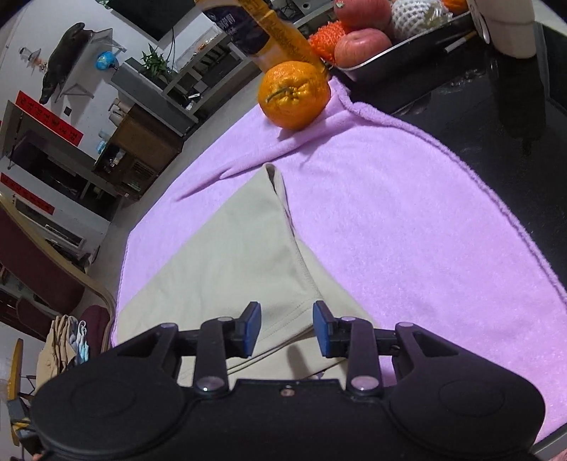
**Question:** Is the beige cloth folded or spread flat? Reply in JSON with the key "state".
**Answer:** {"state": "folded"}

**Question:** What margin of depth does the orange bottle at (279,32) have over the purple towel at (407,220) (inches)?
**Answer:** 3.6 inches.

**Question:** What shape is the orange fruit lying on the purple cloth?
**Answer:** It is round, like a slightly flattened ball.

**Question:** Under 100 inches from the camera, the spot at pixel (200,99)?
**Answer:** Yes.

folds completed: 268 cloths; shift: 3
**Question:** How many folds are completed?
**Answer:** 268 cloths

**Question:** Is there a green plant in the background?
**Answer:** Yes, there is.

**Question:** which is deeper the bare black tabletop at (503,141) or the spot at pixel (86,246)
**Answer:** The spot at pixel (86,246).

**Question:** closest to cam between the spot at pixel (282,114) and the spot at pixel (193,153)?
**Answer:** The spot at pixel (282,114).

